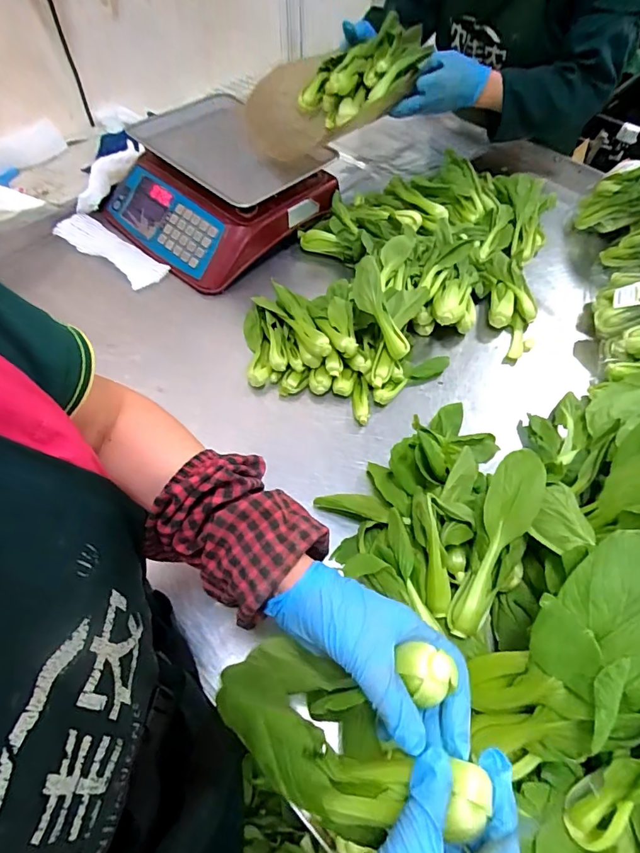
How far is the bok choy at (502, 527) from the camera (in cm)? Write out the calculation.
Edges: (528, 450), (469, 637)
Actual size ~ 20.3 cm
Size in the image = sqrt((528 - 469)**2 + (637 - 450)**2) = 196 px
Focal length ~ 470 px
Distance = focal length * actual size / size in the image = 470 * 20.3 / 196 = 48.7 cm
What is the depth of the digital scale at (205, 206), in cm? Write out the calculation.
Edges: (128, 128), (308, 223)
Actual size ~ 37.6 cm
Size in the image = sqrt((308 - 128)**2 + (223 - 128)**2) = 204 px
Distance = focal length * actual size / size in the image = 470 * 37.6 / 204 = 86.6 cm
